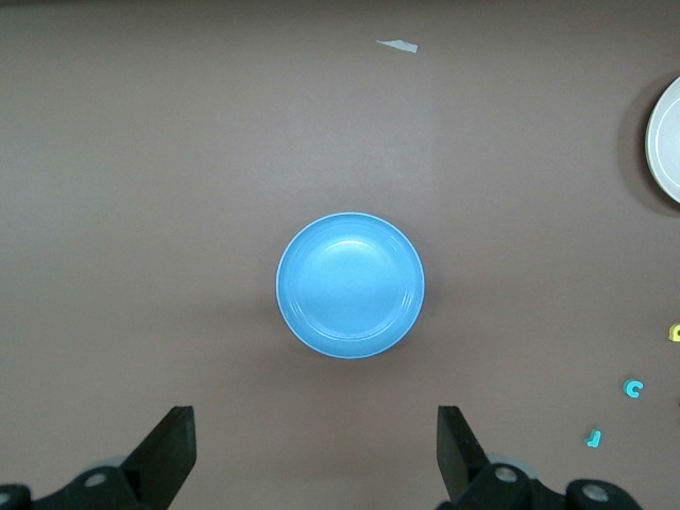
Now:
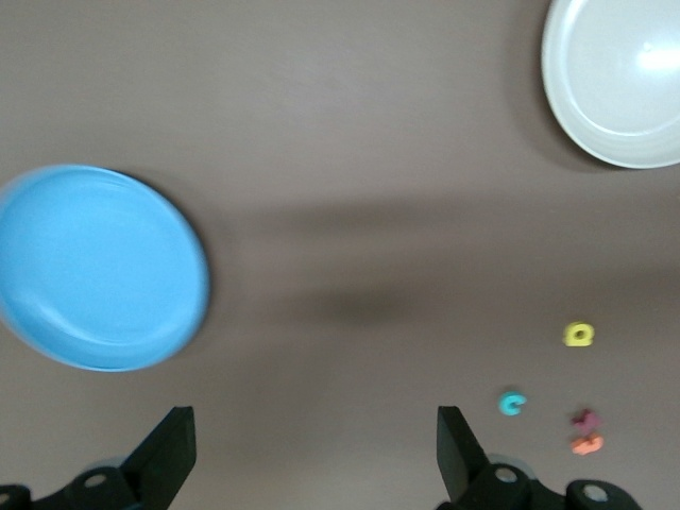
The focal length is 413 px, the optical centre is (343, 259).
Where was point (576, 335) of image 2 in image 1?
[677, 333]
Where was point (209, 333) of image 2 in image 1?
[414, 332]
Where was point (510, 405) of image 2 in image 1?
[632, 389]
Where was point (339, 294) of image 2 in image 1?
[508, 302]
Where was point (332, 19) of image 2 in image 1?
[510, 123]
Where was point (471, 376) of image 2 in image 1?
[601, 365]
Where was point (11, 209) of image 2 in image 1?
[298, 241]
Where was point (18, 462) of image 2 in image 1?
[255, 438]
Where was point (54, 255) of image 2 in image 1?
[314, 274]
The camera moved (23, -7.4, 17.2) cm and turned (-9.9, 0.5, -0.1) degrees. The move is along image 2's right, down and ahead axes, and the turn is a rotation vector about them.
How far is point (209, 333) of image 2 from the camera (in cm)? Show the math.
Match in image 1: (414, 332)
Lens distortion: small
Corrected for the turn = (414, 332) rotated by (9.9, -0.5, 0.1) degrees = (409, 260)
Shift in x = 409 - 209 = 200 px
Pixels from centre = 409 - 343 = 66 px
Depth = (focal length * move right - pixels from centre * move ahead) / shift = (413 * 23 - 66 * 17.2) / 200 = (9499 - 1135.2) / 200 = 8363.8 / 200 = 41.8 cm
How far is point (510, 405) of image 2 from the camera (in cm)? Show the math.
Match in image 1: (632, 389)
Lens distortion: small
Corrected for the turn = (632, 389) rotated by (9.9, -0.5, 0.1) degrees = (616, 314)
Shift in x = 616 - 510 = 106 px
Pixels from centre = 616 - 343 = 273 px
Depth = (focal length * move right - pixels from centre * move ahead) / shift = (413 * 23 - 273 * 17.2) / 106 = (9499 - 4695.6) / 106 = 4803.4 / 106 = 45.3 cm
